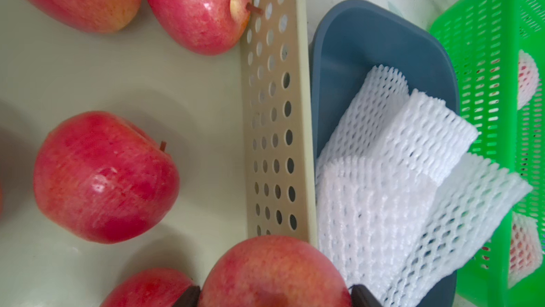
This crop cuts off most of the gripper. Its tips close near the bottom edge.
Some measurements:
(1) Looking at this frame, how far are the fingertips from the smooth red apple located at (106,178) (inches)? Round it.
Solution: 4 in
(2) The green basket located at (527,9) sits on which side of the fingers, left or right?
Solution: right
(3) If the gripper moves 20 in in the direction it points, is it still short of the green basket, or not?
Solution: no
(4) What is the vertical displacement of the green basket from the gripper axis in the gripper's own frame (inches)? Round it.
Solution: up by 5 in
